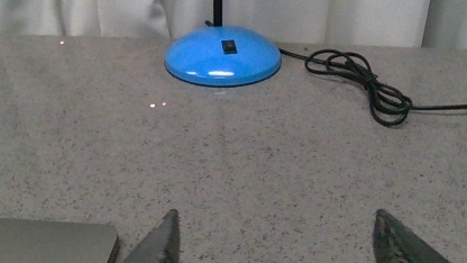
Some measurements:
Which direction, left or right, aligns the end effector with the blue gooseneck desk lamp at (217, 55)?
Looks like left.
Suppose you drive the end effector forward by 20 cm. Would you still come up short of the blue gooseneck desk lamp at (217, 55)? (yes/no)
yes
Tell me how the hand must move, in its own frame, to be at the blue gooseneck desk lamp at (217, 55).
The gripper should go 2.6 cm to the left, 12.3 cm down and 40.3 cm forward.
